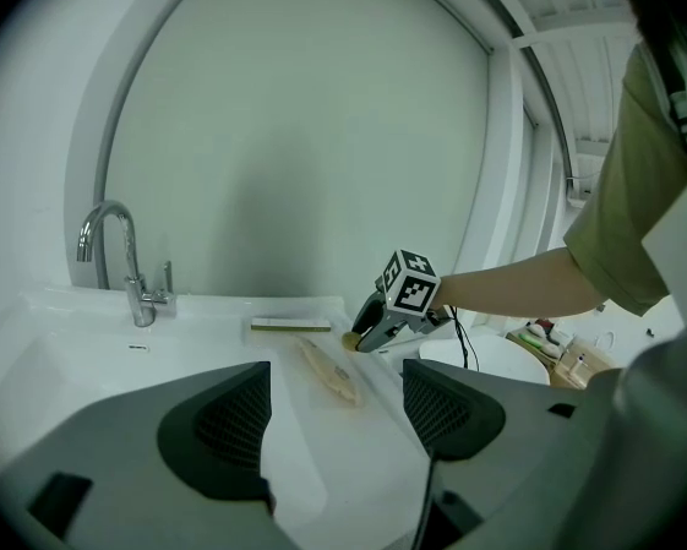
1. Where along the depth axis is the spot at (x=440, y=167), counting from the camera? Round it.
68 cm
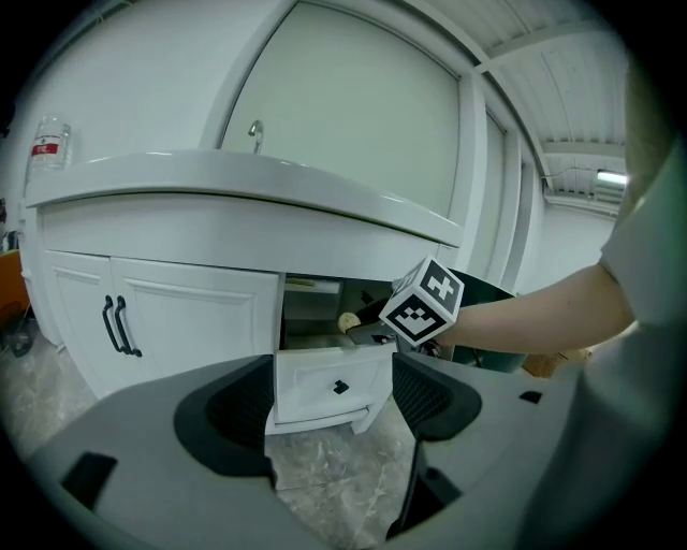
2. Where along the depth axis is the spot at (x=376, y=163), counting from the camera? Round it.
78 cm
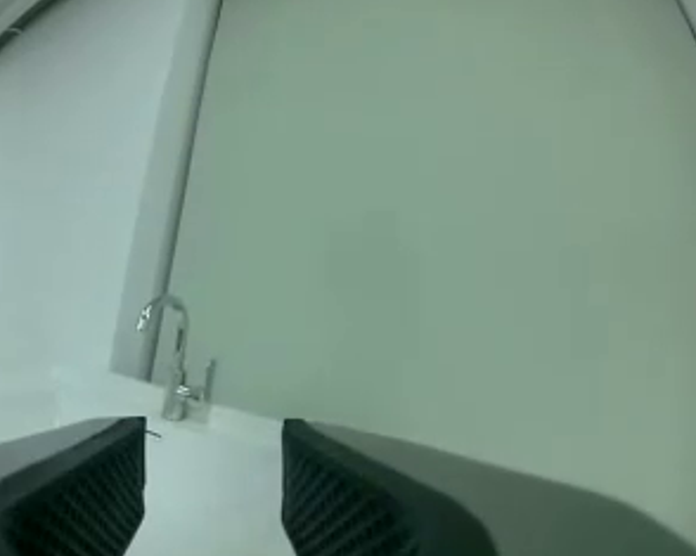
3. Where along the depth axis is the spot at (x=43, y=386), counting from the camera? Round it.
61 cm
